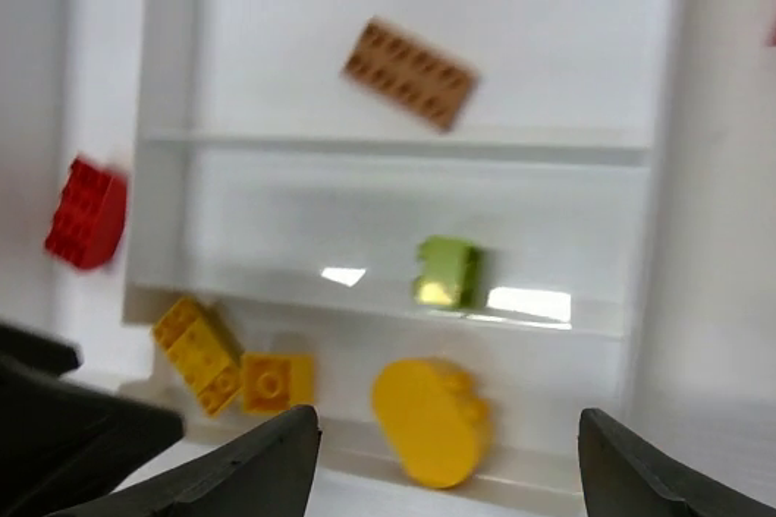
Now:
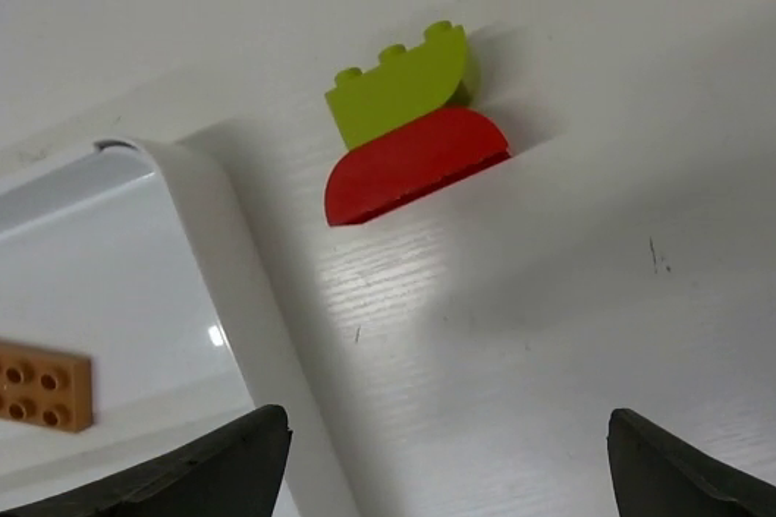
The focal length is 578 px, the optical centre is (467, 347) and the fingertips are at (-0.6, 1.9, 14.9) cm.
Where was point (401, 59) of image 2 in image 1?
out of view
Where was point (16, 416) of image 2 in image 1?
[400, 95]
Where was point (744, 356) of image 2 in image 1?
out of view
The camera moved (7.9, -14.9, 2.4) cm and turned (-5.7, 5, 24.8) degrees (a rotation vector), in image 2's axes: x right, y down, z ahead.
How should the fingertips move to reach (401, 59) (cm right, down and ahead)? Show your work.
Same point in image 1: out of view, so can't triangulate
Depth by eye ≈ 17.1 cm
Right of the camera = (x - centre x) · depth / focal length = (401 - 467) · 17.1 / 578 = -2.0 cm
Down from the camera = (y - centre y) · depth / focal length = (59 - 347) · 17.1 / 578 = -8.5 cm
From the fingertips = (right, down, depth) - fingertips = (-2.0, -8.5, 17.1) - (-0.6, 1.9, 14.9) = (-1.4, -10.4, 2.2) cm
Is that point where the fingertips would close? no
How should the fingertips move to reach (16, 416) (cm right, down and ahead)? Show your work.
Same point in image 1: (400, 95)
Lens distortion: small
With the camera's turn undone = (400, 95) rotated by (5.7, -5, -24.8) degrees = (225, 86)
Parallax in y = 86 - 416 = -330 px
Pixels from centre = 86 - 347 = -261 px
Depth = (focal length · move down - pixels from centre · move ahead) / parallax = (578 · (-14.9) - (-261) · 2.4) / (-330) = (-8612.2 - (-626.4)) / (-330) = -7985.8 / (-330) = 24.2 cm
Right of the camera ≈ -19.2 cm
Down from the camera ≈ 3.0 cm
From the fingertips = (right, down, depth) - fingertips = (-19.2, 3.0, 24.2) - (-0.6, 1.9, 14.9) = (-18.6, 1.1, 9.3) cm
Is that point where the fingertips would close? no
